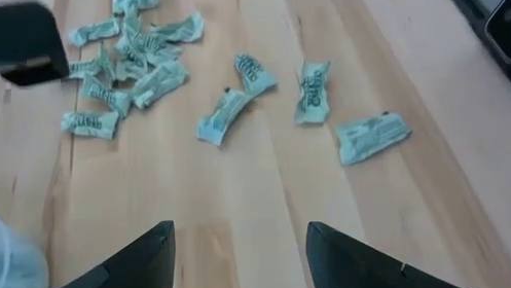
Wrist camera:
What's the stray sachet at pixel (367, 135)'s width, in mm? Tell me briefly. 25mm wide.
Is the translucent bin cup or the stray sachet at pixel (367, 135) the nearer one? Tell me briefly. Going with the translucent bin cup.
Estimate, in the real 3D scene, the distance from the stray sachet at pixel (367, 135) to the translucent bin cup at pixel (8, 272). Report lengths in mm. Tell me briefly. Best guess: 257mm.
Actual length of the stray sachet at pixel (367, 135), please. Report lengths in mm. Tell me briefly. I'd guess 50mm.
